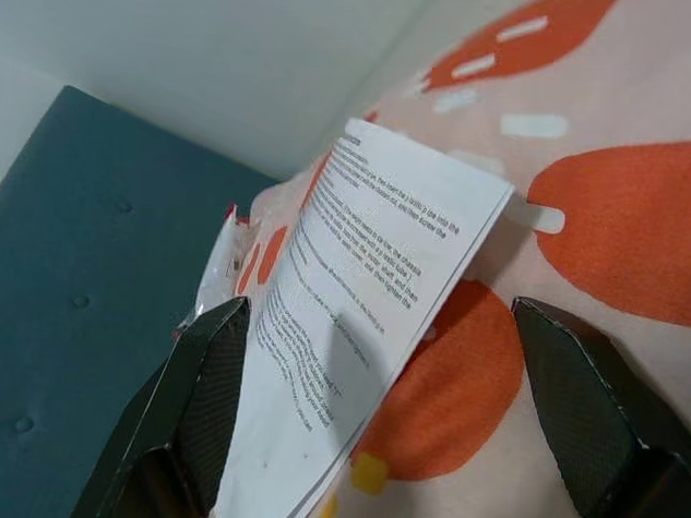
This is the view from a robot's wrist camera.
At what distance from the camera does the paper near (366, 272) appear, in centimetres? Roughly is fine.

15 cm, roughly.

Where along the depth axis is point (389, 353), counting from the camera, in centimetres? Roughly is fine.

About 12 cm.

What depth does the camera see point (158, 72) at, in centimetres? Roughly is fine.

86 cm.

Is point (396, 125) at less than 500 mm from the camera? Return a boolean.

true

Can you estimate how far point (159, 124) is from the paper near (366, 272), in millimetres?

968 mm or so.

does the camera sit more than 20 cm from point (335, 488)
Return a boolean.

false

